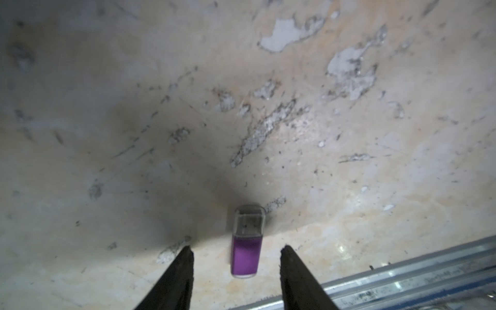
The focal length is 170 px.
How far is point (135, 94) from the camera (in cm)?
6.6
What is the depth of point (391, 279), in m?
0.150
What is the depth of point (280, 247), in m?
0.113
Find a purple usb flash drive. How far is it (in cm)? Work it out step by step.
Location: (250, 213)
Opposite edges: (232, 240), (261, 242)
Size in pixels = √((261 - 232)² + (242 - 240)²) = 29 px
Actual size ≈ 1.7 cm
Distance from the camera = focal length × actual size / size in pixels = 170 × 1.7 / 29 = 10.0 cm
